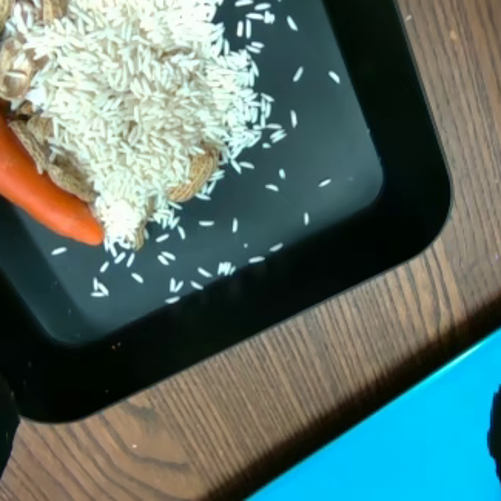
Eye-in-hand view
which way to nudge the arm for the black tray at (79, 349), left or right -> Left, I think.
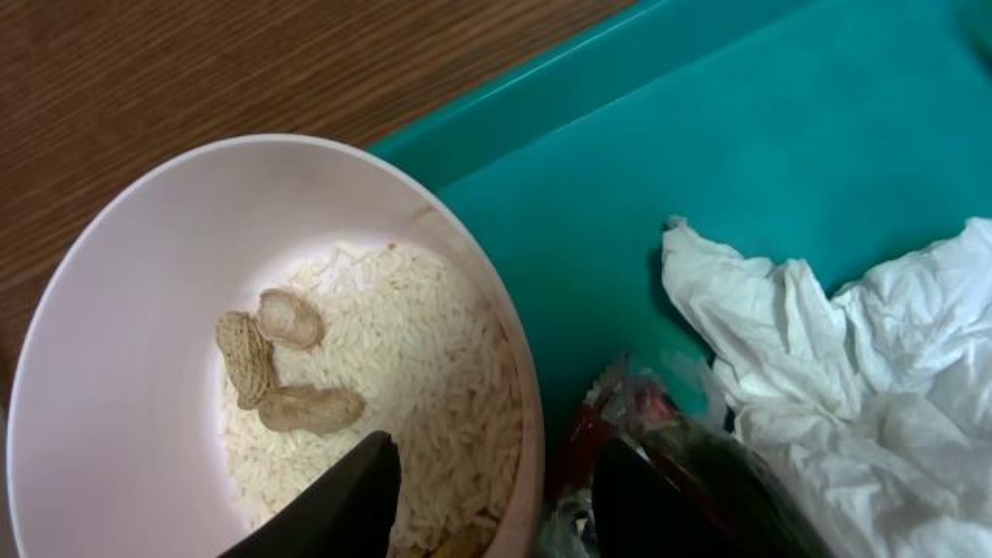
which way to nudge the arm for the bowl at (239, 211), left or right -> Left, I think.
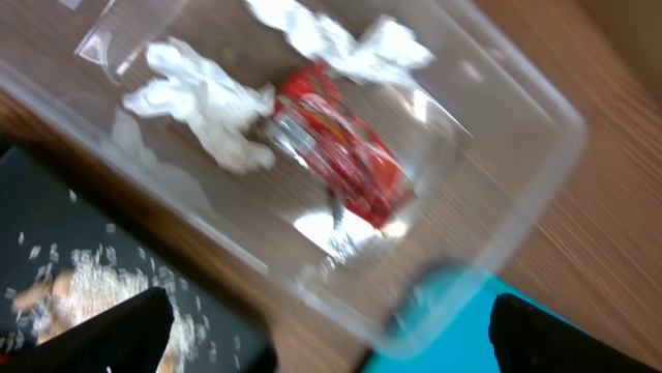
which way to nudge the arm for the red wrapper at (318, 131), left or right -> Left, I think.
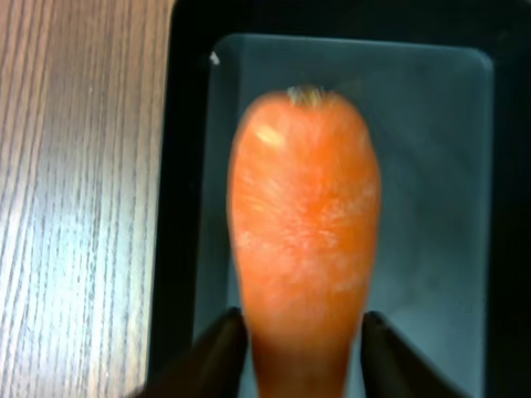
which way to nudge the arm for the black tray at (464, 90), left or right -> Right, I think.
